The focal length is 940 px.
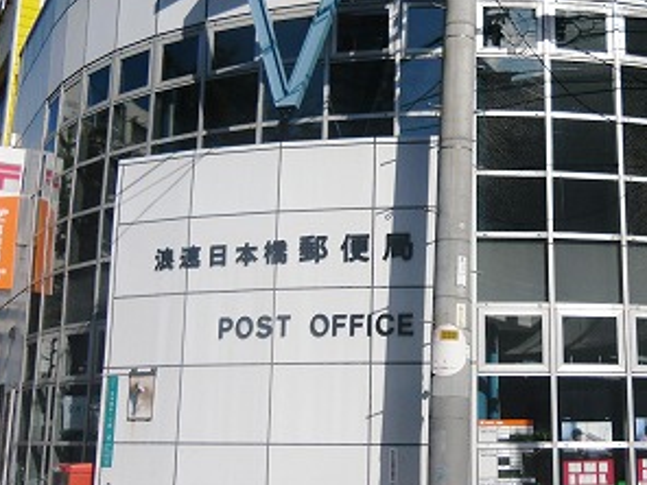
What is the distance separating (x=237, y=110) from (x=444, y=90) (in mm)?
4368

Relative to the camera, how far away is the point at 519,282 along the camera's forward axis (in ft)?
39.1

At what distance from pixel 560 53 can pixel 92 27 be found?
26.1 feet

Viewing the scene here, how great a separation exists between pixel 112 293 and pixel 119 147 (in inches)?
137

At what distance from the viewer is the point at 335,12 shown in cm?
1257

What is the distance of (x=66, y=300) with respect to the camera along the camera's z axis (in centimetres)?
1580

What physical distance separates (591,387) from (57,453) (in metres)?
8.30

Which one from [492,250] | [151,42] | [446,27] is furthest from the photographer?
[151,42]

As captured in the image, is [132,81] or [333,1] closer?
[333,1]

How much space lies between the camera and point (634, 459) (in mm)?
11574

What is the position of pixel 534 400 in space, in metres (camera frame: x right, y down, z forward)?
(2.66, 2.01, 11.63)

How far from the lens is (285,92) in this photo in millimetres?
12239

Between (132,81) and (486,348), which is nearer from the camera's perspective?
(486,348)

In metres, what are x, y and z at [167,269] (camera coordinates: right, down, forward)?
(-1.90, 0.33, 11.99)

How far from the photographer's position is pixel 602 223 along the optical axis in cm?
1215

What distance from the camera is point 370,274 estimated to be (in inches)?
423

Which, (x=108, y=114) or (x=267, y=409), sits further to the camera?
(x=108, y=114)

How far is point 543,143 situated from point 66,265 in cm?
814

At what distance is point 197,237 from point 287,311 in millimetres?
1639

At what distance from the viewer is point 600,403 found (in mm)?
11726

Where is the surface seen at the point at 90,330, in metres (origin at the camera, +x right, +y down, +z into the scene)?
(-3.49, 1.34, 14.91)

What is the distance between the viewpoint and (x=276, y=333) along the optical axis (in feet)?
36.2

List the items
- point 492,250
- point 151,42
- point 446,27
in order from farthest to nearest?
point 151,42 > point 492,250 > point 446,27
